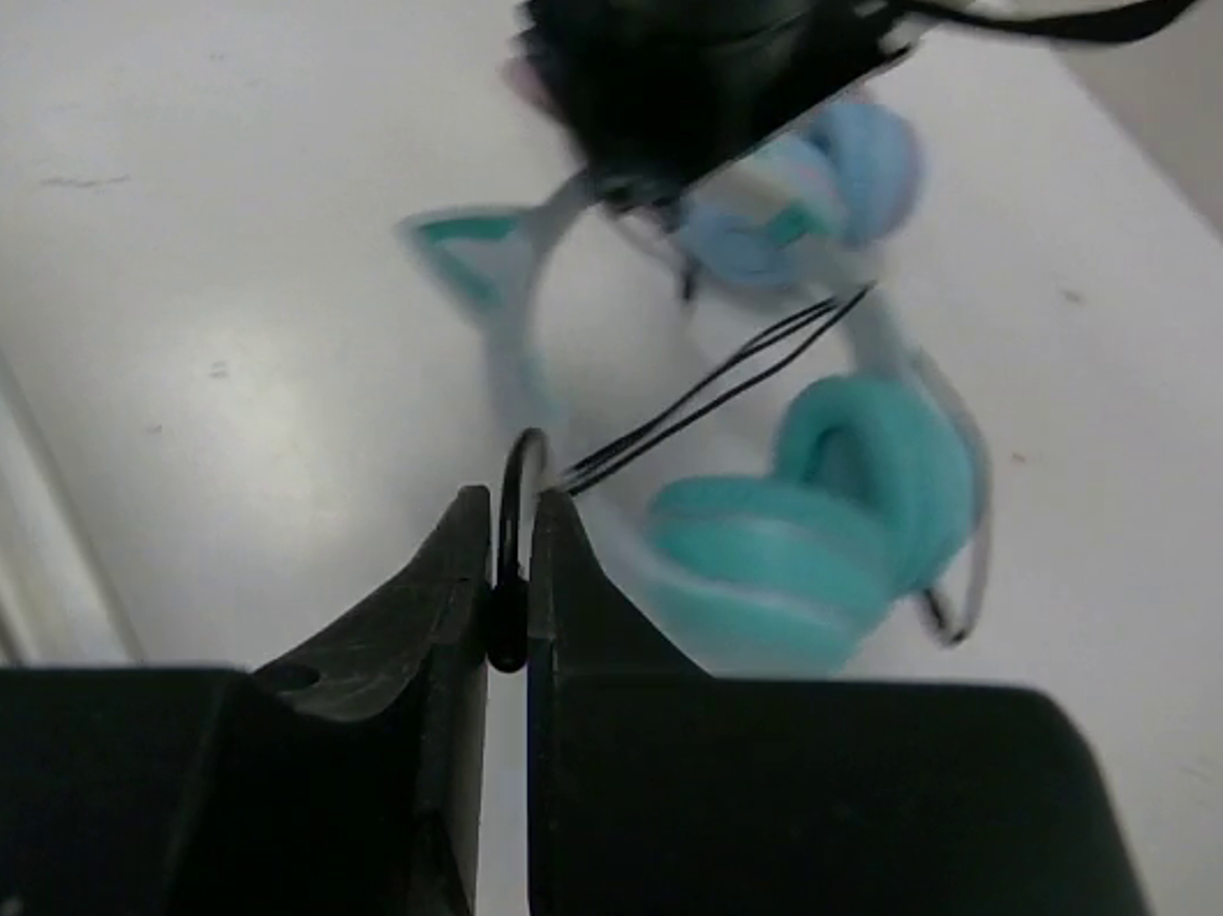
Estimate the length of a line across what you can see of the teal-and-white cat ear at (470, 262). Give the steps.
Actual span ≈ 3.7 cm
Endpoints: (460, 208), (482, 319)
Apparent span = √((482 - 460)² + (319 - 208)²) = 113 px
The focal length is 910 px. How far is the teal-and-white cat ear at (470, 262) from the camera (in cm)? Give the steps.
Distance from the camera = focal length × actual span / apparent span = 910 × 3.7 / 113 = 29.8 cm
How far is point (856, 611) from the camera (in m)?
0.286
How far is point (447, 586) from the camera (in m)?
0.098
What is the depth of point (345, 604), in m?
0.396
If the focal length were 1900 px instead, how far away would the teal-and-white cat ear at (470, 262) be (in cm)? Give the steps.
Distance from the camera = focal length × actual span / apparent span = 1900 × 3.7 / 113 = 62.2 cm
